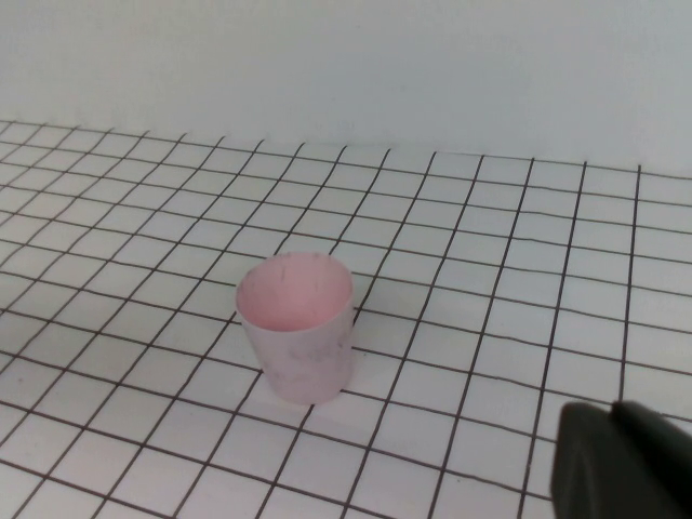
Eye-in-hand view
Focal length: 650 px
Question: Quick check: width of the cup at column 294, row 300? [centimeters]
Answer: about 6.8 centimeters

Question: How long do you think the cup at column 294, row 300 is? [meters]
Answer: about 0.104 meters

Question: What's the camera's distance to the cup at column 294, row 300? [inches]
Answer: about 17.1 inches

